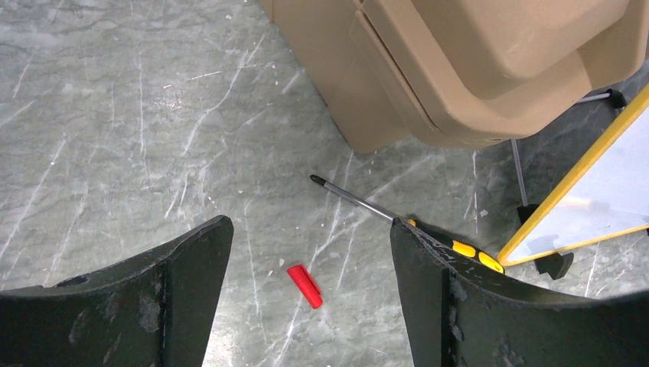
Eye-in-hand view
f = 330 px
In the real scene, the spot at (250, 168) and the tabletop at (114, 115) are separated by 12.2 cm, point to point.
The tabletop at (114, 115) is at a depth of 27.7 cm.
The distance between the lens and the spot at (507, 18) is 10.1 cm.
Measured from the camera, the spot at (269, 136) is 29.9 cm away.
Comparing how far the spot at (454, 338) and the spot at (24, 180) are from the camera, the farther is the spot at (24, 180).
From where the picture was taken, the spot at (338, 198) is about 30.5 cm away.
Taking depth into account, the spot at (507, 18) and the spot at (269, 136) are 22.4 cm apart.
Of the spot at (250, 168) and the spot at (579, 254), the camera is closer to the spot at (250, 168).
